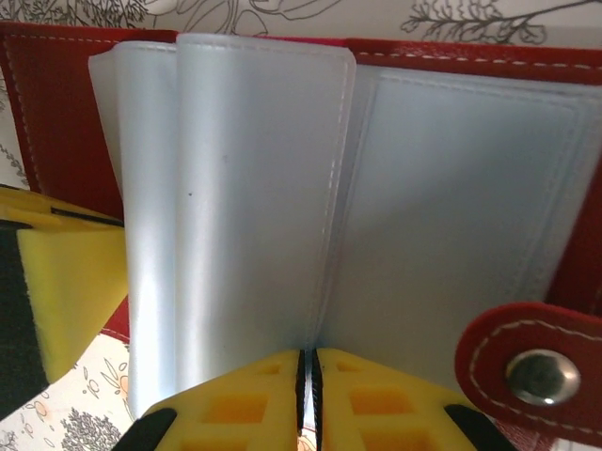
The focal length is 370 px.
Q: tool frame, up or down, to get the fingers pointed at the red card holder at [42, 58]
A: Move the gripper up.
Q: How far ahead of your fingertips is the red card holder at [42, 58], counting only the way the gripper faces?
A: 4.5 centimetres along the approach axis.
